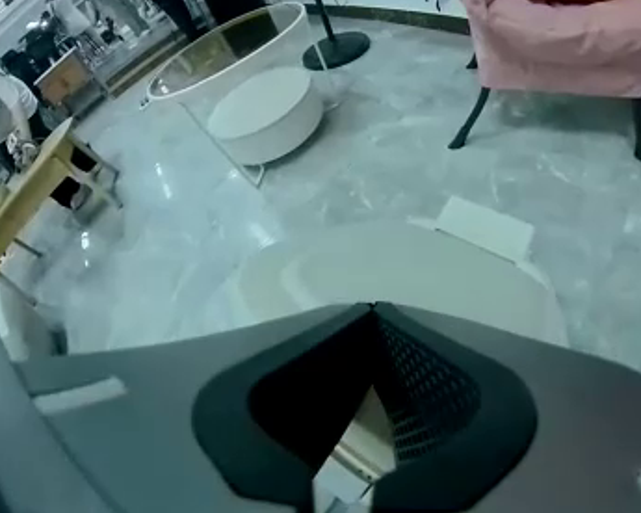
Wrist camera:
[request] Is the camera more than 72 inches away from the point at (374, 93)?
[reply] no
[request] What's the additional depth of the point at (125, 188) compared with the point at (305, 164)?
[reply] 18.6 inches
[request] Could you estimate how far the point at (554, 235) is from the camera?
[reply] 22.0 inches
[request] quick check: the point at (534, 103) or the point at (346, 23) closer to cam?
[reply] the point at (534, 103)
[request] What's the range from the camera to the point at (329, 75)?
[reply] 47.5 inches
